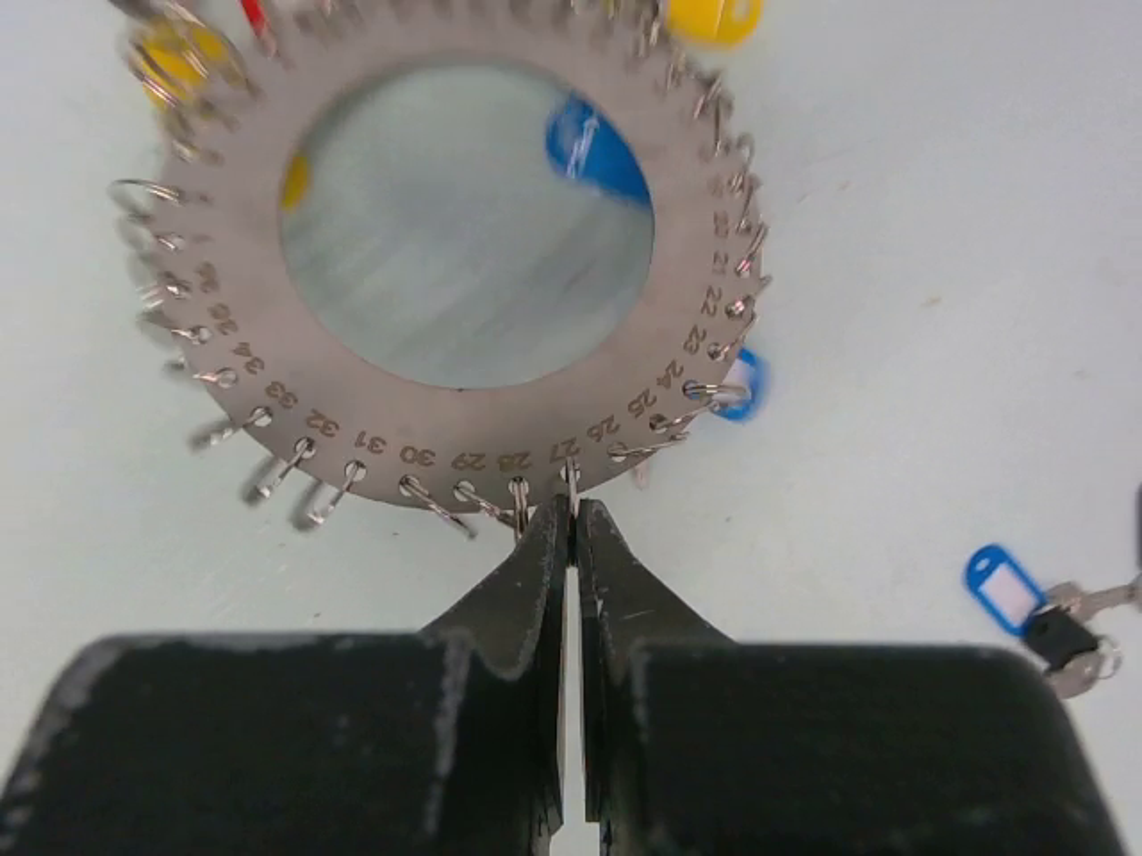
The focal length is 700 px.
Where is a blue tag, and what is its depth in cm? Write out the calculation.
Position in the image: (996, 580)
Opposite edges: (983, 607), (1025, 570)
Apparent span = √((1025 − 983)² + (607 − 570)²) = 56 px
Actual span ≈ 2.5 cm
Depth = focal length × actual span / apparent span = 700 × 2.5 / 56 = 31.2 cm
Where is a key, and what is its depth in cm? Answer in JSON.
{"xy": [1084, 605], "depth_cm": 31.0}
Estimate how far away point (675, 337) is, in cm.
18.9
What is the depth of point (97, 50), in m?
0.170
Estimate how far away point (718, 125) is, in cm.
18.8
